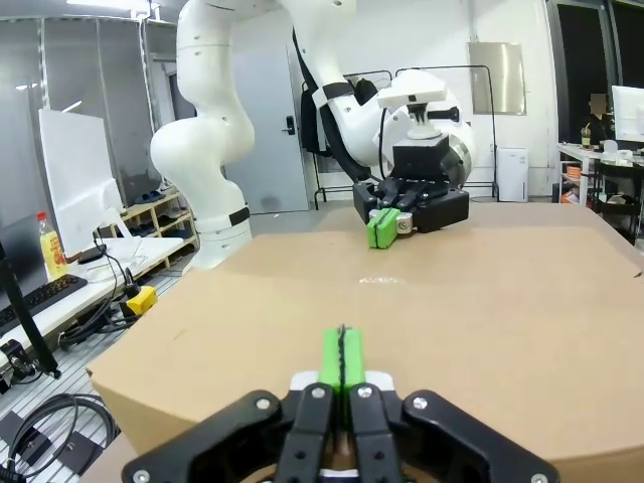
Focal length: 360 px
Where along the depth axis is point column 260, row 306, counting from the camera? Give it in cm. 21.8
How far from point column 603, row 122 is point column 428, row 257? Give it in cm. 345.7
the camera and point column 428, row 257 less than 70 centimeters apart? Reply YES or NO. YES
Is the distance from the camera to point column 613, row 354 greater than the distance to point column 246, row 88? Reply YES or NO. NO
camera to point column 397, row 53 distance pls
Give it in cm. 342.4
